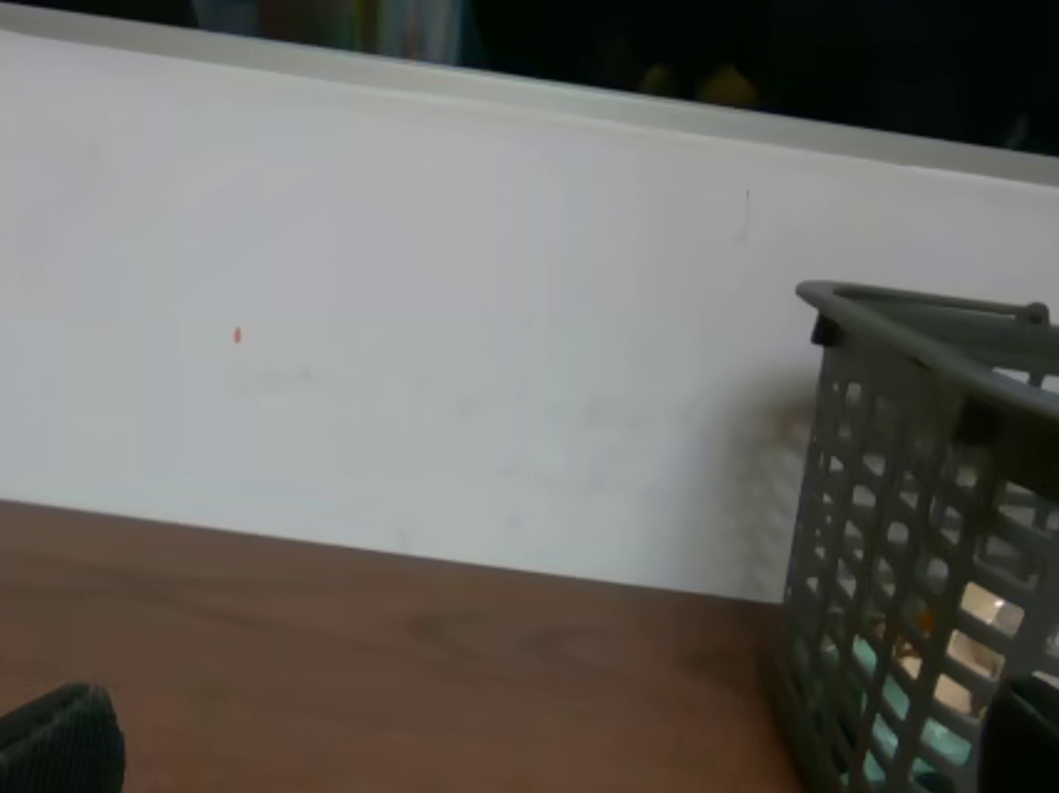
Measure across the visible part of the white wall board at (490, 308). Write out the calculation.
Real size ~ 35.2 cm
Endpoints: (456, 557), (518, 111)
Size in pixels = sqrt((518 - 456)**2 + (557 - 111)**2) = 450 px
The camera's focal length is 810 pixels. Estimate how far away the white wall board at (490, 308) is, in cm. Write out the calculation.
Depth = focal length * real size / size in pixels = 810 * 35.2 / 450 = 63.4 cm
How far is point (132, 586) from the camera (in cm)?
58.3
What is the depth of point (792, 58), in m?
0.59
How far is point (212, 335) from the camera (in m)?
0.62
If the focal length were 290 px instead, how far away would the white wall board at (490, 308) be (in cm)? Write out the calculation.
Depth = focal length * real size / size in pixels = 290 * 35.2 / 450 = 22.7 cm
